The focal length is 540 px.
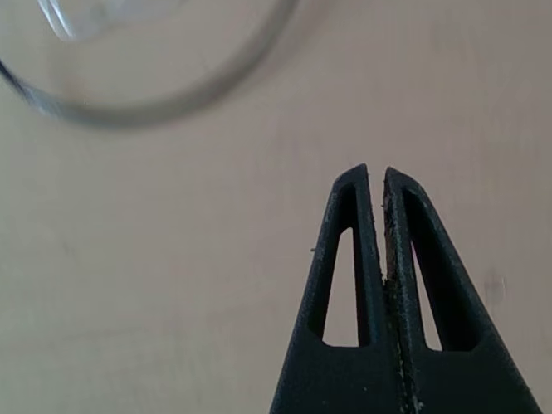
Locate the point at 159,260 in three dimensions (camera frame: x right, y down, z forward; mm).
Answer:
(-52, 24, 252)

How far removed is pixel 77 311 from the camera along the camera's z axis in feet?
0.804

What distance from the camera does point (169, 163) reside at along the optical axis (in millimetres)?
277

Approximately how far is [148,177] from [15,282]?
7.6cm

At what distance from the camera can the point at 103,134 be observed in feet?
0.953

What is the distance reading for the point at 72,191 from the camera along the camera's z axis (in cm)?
27.6

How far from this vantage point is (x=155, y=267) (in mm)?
250

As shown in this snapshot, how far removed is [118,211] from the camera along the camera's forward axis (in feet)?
0.878

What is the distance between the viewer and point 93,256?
25.7 centimetres

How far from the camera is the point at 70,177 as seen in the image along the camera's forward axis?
0.280 metres

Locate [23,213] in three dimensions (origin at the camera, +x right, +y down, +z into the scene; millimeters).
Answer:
(-121, 3, 273)

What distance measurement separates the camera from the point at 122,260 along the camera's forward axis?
255mm

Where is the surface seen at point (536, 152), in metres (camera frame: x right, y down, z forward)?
(0.125, -0.026, 0.247)
